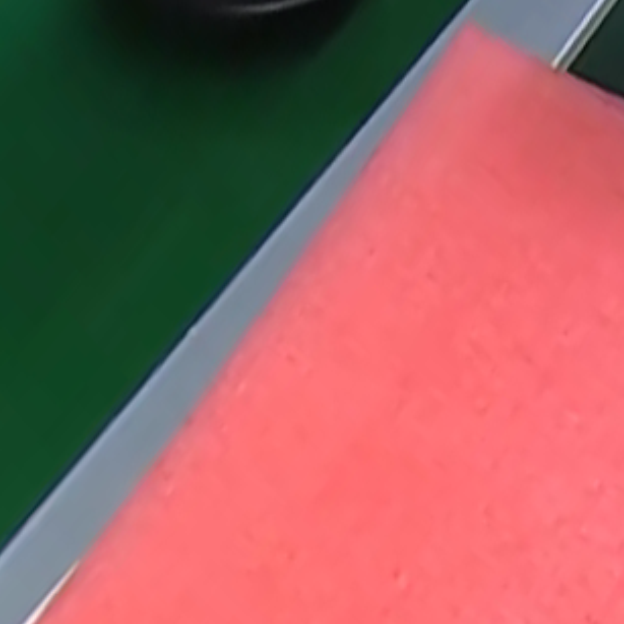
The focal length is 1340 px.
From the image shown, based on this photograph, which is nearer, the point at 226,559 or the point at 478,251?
the point at 226,559

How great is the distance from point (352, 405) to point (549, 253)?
0.237 feet

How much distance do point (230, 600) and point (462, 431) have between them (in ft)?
0.222

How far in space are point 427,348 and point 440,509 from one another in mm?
44

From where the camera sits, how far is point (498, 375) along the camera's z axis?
1.071 feet

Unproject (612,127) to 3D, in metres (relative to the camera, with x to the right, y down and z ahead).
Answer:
(0.085, -0.052, 0.375)

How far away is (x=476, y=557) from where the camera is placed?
0.297 meters

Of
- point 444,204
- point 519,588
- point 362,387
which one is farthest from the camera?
point 444,204

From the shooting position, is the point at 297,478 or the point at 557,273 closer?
the point at 297,478

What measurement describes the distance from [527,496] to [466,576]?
2.4 cm

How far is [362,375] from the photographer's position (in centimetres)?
32.4

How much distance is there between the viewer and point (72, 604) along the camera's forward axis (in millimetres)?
284

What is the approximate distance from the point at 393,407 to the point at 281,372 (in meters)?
0.028

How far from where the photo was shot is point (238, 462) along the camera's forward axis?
308mm

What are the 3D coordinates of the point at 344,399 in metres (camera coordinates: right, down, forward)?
(0.008, 0.021, 0.319)

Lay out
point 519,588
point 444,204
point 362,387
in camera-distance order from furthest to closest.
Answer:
point 444,204 > point 362,387 > point 519,588

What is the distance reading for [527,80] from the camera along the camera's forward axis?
0.382 meters

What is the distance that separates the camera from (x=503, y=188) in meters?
0.360

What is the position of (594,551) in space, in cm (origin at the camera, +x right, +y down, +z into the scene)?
(6.3, 5.3, 29.8)

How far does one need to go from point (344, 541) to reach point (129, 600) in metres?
0.048

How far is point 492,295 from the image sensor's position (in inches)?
13.37

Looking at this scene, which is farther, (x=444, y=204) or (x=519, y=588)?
(x=444, y=204)

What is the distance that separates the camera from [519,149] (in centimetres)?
36.7
